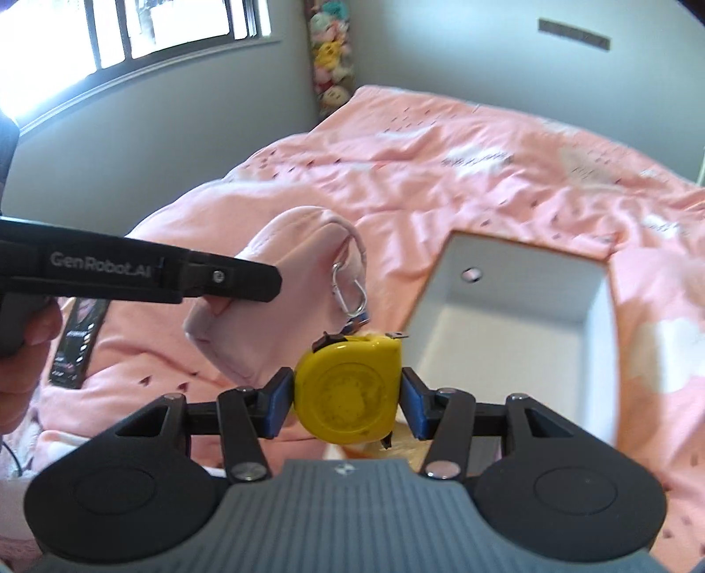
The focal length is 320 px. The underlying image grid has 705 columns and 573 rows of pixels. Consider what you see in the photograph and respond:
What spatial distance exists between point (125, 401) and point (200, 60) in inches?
63.27

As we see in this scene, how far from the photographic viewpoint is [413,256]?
47.1cm

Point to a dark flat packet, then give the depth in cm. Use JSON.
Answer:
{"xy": [79, 340], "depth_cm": 28.8}

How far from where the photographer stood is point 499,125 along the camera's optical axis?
693 millimetres

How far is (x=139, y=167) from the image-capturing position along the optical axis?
1169 mm

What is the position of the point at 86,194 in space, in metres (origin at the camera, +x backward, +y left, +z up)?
(-0.996, 1.070, 0.425)

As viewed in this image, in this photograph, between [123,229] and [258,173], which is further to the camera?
[123,229]

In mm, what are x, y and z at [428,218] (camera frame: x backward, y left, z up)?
(-521, -135, 130)

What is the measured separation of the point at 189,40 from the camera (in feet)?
3.74

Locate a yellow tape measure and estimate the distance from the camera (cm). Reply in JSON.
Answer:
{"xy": [348, 388], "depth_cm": 11.9}

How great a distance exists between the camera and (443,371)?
374mm

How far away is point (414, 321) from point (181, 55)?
1.58 metres

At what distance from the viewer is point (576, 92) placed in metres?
1.20

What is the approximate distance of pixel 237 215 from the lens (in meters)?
0.44

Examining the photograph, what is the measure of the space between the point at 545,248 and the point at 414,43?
189.8 cm

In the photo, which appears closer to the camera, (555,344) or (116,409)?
(116,409)

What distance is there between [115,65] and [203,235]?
1288 mm

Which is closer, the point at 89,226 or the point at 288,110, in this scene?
the point at 89,226

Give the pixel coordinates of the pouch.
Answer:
(287, 282)

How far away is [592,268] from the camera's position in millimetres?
307

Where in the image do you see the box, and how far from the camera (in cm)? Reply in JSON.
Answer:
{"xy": [520, 309], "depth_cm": 40.5}
